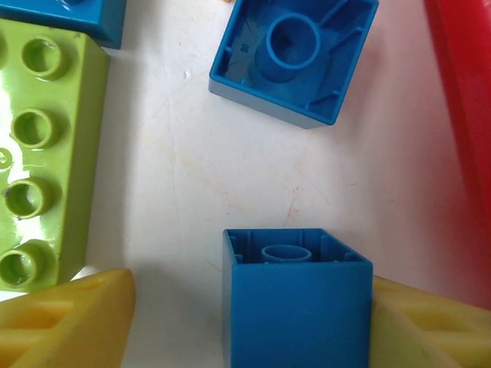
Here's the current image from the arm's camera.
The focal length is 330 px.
Query: What translation of the gripper, in its own frame, lands the fingertips on the blue lego located at (298, 26)? Roughly is fine.
Result: Right 1 inch; up 3 inches; forward 1 inch
Query: Am I supposed to move up or down in my camera frame to point at the blue brick located at (83, 2)?
Result: Up
Query: How would you describe where the light green plastic brick located at (38, 78) is, relative to the fingers, on all three gripper axes? Roughly is fine.
Result: Left 2 inches; up 2 inches; forward 0 inches
